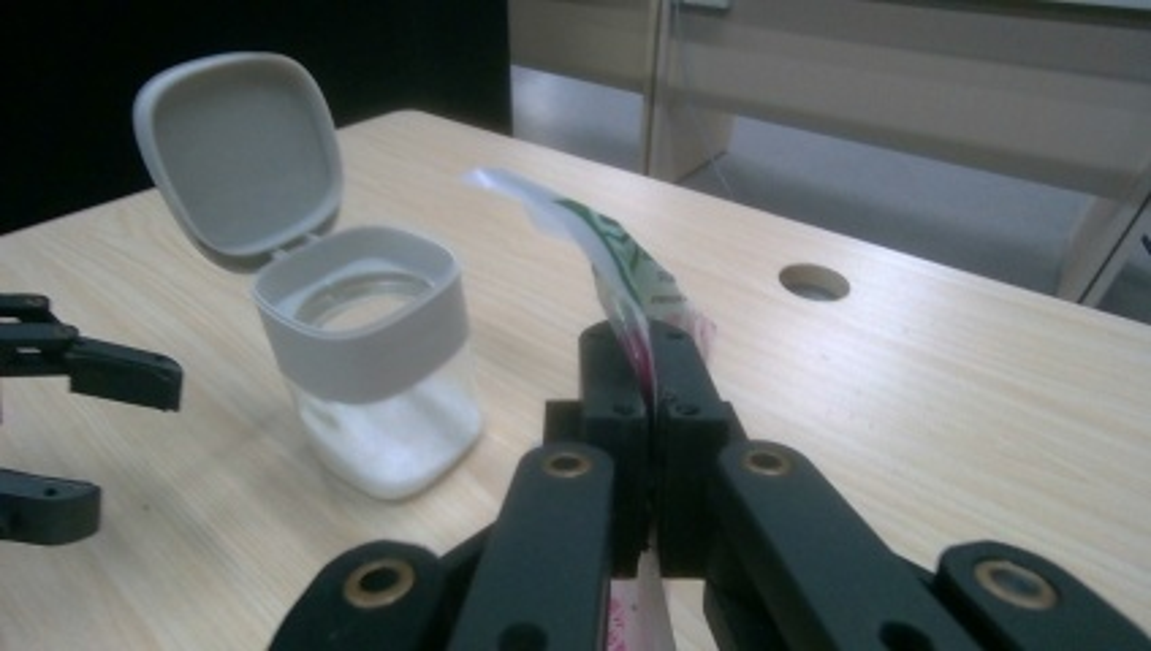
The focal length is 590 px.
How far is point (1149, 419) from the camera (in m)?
0.32
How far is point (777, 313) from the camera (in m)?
0.40
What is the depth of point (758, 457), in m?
0.07
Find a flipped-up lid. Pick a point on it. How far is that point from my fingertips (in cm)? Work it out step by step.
Where the fingertips would meet: pixel (620, 371), depth ≈ 11.2 cm
Flipped-up lid: pixel (229, 115), depth ≈ 23.1 cm
Forward = object depth − fingertip depth = 23.1 − 11.2 = 11.9 cm
Right of the fingertips ≈ -14.5 cm
Down from the fingertips ≈ -9.2 cm
Total distance = √(forward² + right² + down²) = √(11.9² + (-14.5)² + (-9.2)²) = 20.9 cm
